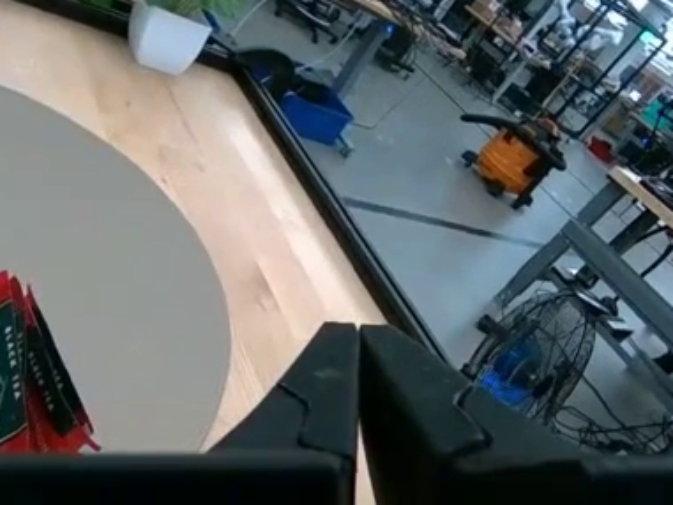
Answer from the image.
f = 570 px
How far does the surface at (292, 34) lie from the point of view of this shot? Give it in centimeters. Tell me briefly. 370.4 centimeters from the camera.
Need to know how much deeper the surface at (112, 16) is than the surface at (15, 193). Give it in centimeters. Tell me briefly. Estimated 23.9 centimeters.
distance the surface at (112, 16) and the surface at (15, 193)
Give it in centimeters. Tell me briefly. 32.4 centimeters or so.
